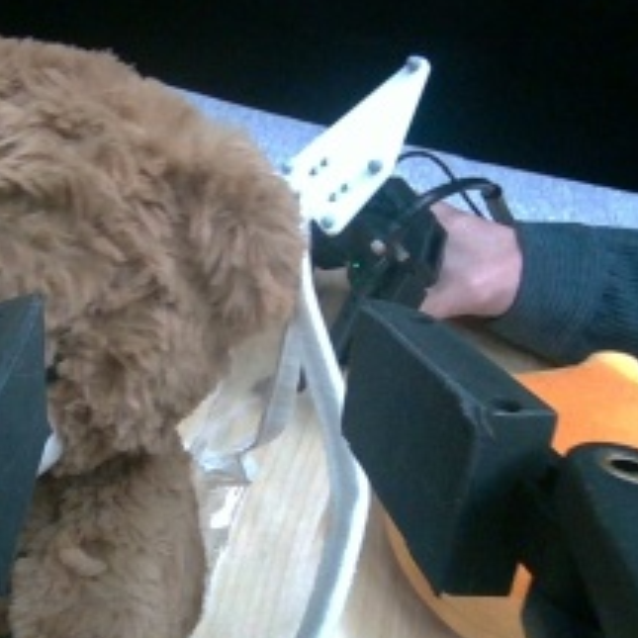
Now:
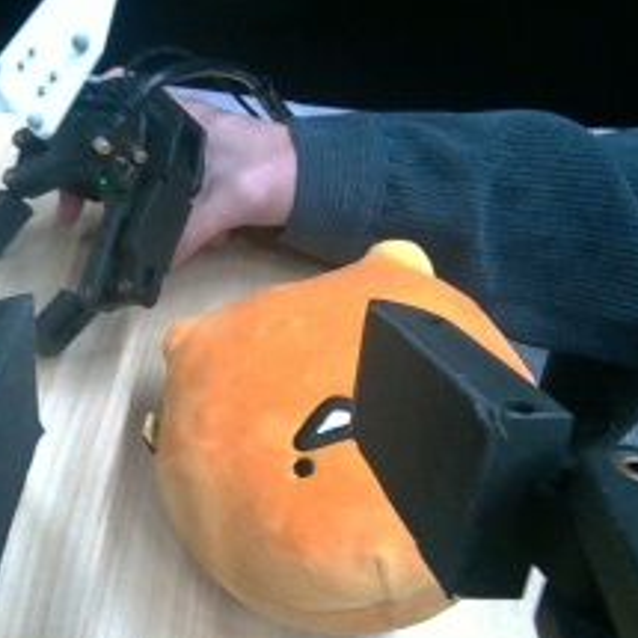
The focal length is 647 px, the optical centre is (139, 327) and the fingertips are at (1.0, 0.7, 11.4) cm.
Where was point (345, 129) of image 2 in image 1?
[569, 240]
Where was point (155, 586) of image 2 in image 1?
[366, 608]
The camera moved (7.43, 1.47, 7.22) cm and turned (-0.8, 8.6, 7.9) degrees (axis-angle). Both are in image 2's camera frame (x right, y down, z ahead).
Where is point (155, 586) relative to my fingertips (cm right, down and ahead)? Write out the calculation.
Match in image 1: (366, 608)
Lens distortion: small
Without the rotation = (366, 608) rotated by (0.8, -8.6, -7.9) degrees = (294, 560)
Parallax in x = 294 - 155 = 139 px
Pixels from centre = 294 - 139 = 155 px
Depth = (focal length × move right - pixels from centre × move ahead) / parallax = (647 × 7.43 - 155 × 7.22) / 139 = (4807.21 - 1119.1) / 139 = 3688.11 / 139 = 26.5 cm
Right of the camera = (x - centre x) × depth / focal length = (155 - 139) × 26.5 / 647 = 0.7 cm
Down from the camera = (y - centre y) × depth / focal length = (586 - 327) × 26.5 / 647 = 10.6 cm
Offset = (right, down, depth) - fingertips = (0.7, 10.6, 26.5) - (1.0, 0.7, 11.4) = (-0.3, 9.9, 15.1) cm
Between the fingers? no
